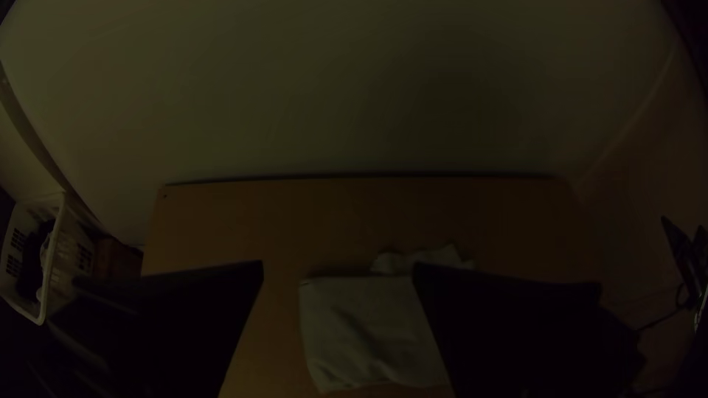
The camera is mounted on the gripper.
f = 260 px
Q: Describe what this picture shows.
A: In a dimly lit scene, two dark gripper fingers are held over a brown tabletop with a pale piece of cloth on it, and a white basket stands off to the left.
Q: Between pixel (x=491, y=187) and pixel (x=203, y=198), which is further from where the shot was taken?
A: pixel (x=491, y=187)
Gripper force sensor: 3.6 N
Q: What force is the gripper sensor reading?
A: The gripper force sensor reads 3.6 N.
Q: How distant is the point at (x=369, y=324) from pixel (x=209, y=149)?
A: 0.409 meters
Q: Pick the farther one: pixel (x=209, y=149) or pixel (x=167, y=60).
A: pixel (x=209, y=149)
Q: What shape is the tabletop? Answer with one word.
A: Rectangular
